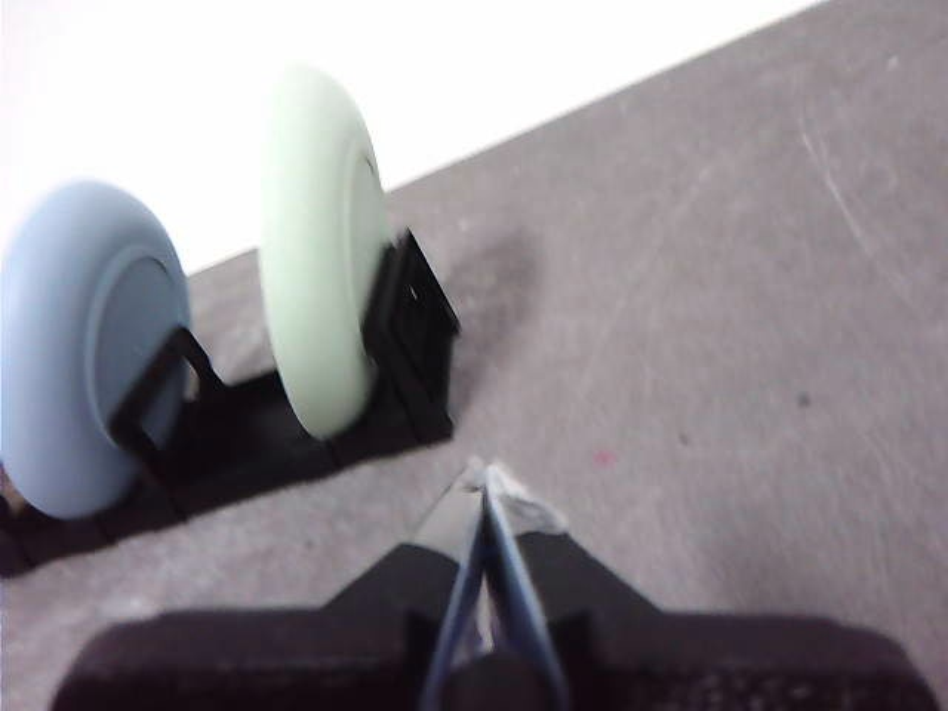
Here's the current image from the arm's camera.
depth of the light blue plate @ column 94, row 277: 35 centimeters.
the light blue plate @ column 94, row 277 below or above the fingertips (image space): Above.
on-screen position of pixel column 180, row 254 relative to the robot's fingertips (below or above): Above.
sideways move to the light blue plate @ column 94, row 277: 21 centimeters left.
